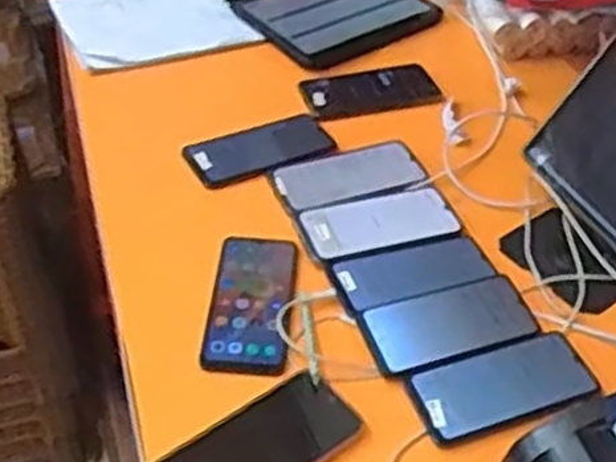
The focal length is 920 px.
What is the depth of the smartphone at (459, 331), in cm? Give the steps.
Edge pixels: (369, 347), (524, 303)
True size across the view ≈ 15.0 cm
Size in the image = √((524 - 369)² + (347 - 303)²) = 161 px
Depth = focal length · true size / size in the image = 920 · 15.0 / 161 = 85.7 cm
